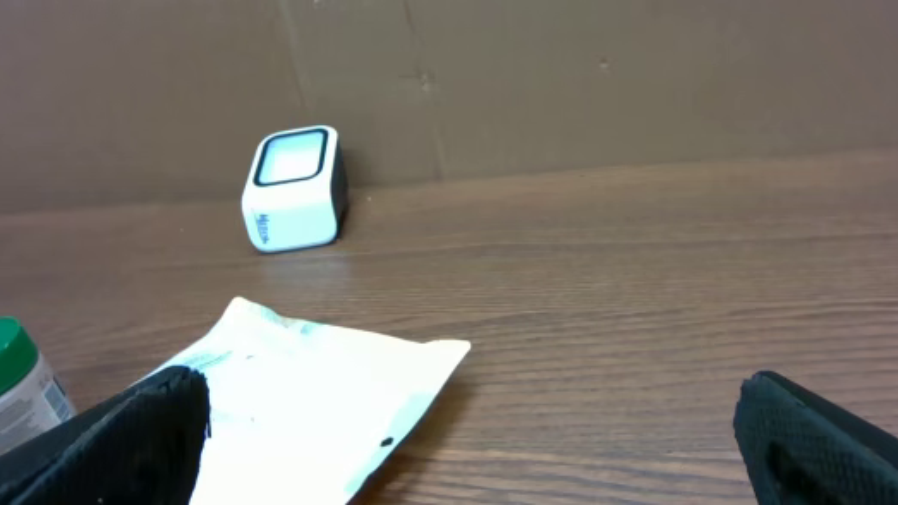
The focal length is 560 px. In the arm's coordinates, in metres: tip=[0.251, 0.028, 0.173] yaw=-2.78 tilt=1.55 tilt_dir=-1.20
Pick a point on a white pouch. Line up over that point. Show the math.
White pouch: at (321, 390)
Where the gripper would land: below the image
Offset right in the image ~ -0.119 m
Offset up in the image ~ 0.175 m
Image right, in the arm's axes = (cos(yaw), sin(yaw)) = (cos(-2.78), sin(-2.78)) = (-0.935, -0.354)
Image up, in the arm's axes = (-sin(yaw), cos(yaw)) = (0.354, -0.935)
Move = offset right * image right + offset up * image up = -0.119 * (-0.935, -0.354) + 0.175 * (0.354, -0.935) = (0.173, -0.121) m
Target = tip + move = (0.251, 0.028) + (0.173, -0.121) = (0.424, -0.093) m
Length of the move = sqrt(0.173**2 + (-0.121)**2) = 0.211 m
Lined up before moving (within 0.02 m)? 0.211 >= 0.02, so no
